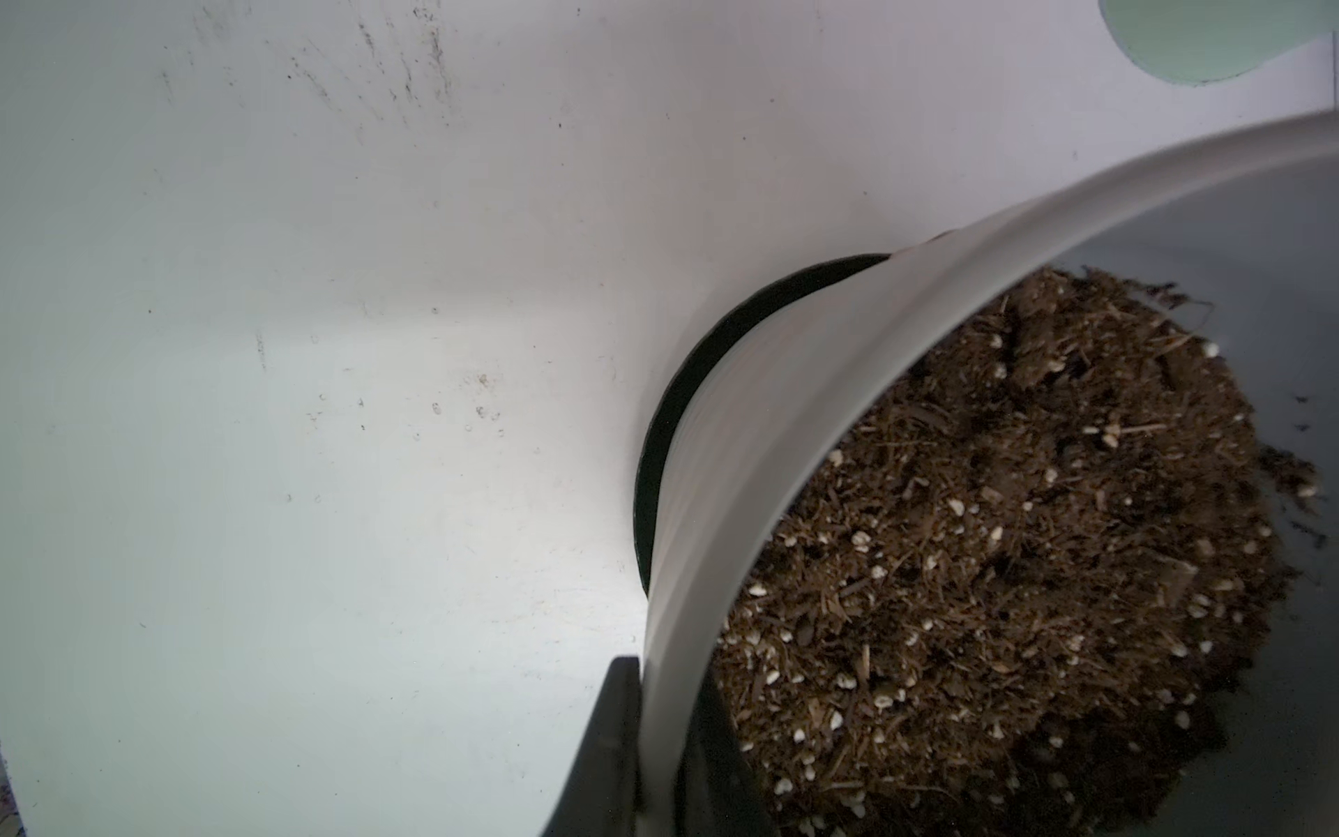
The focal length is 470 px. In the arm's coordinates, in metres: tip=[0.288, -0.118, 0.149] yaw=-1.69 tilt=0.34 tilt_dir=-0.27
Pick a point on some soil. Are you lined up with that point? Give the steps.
Soil: at (1015, 582)
Going straight down, the gripper lands at: (662, 678)
Error right in the image ≈ 0.108 m
Error up in the image ≈ -0.004 m
Image right, in the arm's axes = (cos(yaw), sin(yaw)) = (cos(-1.69), sin(-1.69)) = (-0.119, -0.993)
Image up, in the arm's axes = (-sin(yaw), cos(yaw)) = (0.993, -0.119)
Move = error right * image right + error up * image up = 0.108 * (-0.119, -0.993) + (-0.004) * (0.993, -0.119) = (-0.017, -0.107) m
New position = tip + move = (0.288, -0.118) + (-0.017, -0.107) = (0.271, -0.225) m
Length of the move = sqrt((-0.017)^2 + (-0.107)^2) = 0.108 m
Lined up (within 0.02 m)? 0.108 >= 0.02, so no
